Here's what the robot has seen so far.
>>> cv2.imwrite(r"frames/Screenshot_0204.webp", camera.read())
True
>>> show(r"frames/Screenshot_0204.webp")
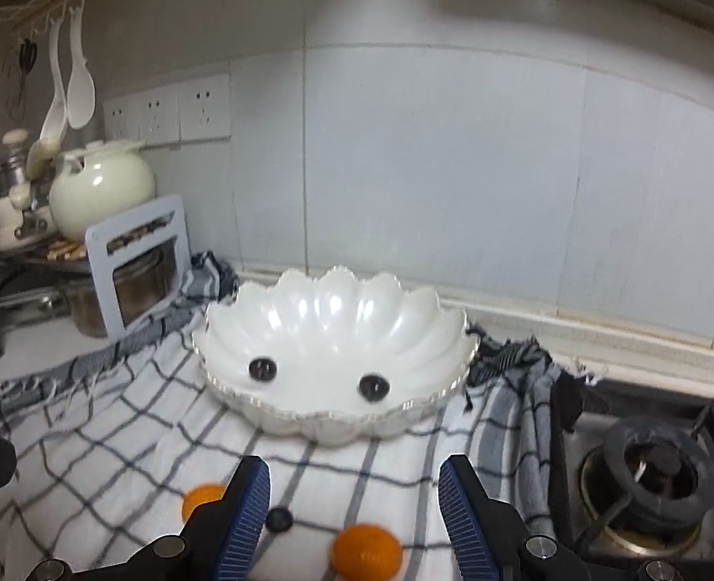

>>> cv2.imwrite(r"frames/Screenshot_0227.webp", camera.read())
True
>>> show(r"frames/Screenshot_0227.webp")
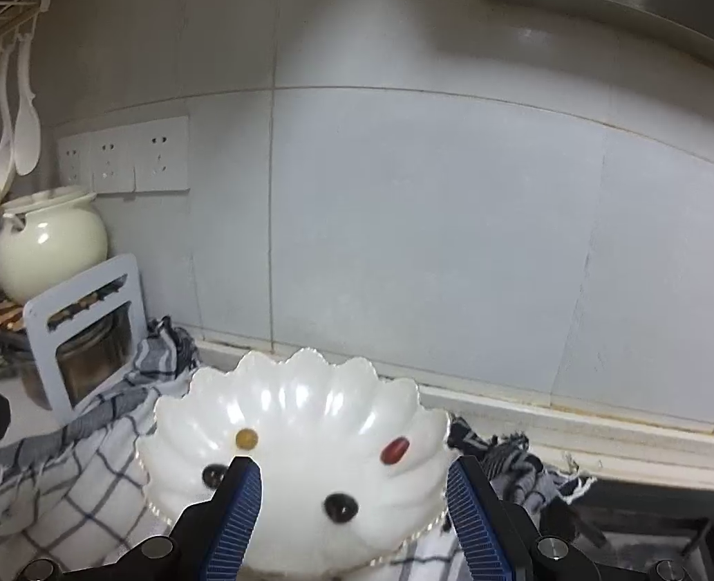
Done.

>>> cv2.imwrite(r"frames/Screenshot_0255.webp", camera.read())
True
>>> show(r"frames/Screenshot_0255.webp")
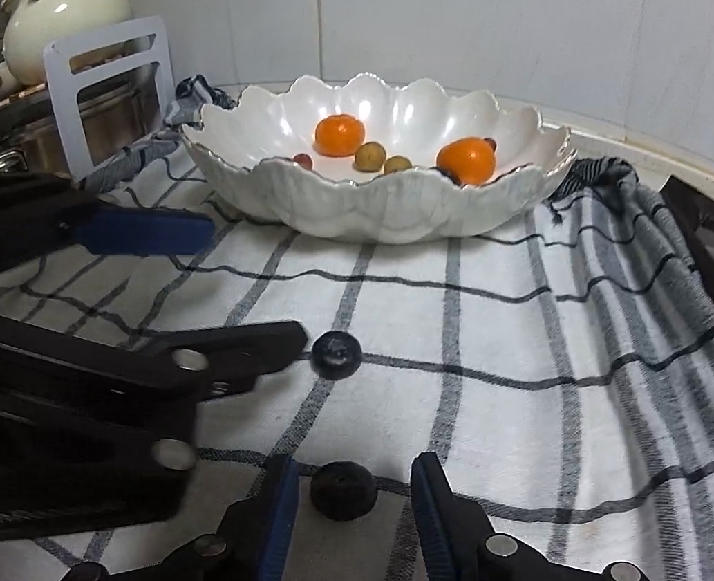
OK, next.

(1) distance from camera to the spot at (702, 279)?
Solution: about 183 millimetres
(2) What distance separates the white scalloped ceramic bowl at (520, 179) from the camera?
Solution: about 201 millimetres
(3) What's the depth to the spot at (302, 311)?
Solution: about 216 millimetres
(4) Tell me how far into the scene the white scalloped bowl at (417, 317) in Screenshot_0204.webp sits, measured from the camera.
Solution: about 504 millimetres
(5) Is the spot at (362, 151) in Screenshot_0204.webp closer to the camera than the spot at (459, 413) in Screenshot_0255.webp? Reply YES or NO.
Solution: NO
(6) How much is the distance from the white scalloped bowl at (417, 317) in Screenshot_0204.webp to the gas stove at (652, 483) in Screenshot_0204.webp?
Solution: about 322 millimetres
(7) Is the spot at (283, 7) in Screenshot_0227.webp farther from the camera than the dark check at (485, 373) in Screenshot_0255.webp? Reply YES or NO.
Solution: YES
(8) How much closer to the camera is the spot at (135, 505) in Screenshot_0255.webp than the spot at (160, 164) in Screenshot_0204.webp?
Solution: 526 millimetres
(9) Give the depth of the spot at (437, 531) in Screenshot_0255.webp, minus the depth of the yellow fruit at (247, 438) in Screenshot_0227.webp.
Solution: -321 millimetres
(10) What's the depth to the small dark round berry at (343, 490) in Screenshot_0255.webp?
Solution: about 129 millimetres
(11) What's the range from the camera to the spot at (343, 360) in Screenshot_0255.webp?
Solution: about 177 millimetres
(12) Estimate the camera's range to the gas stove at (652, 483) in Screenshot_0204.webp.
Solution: about 253 millimetres
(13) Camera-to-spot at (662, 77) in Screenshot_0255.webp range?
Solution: about 328 millimetres
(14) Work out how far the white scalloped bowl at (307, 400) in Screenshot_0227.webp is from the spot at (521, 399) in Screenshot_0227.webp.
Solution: about 246 millimetres
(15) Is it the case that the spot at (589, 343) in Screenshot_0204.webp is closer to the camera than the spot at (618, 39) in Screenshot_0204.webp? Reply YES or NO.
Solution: NO
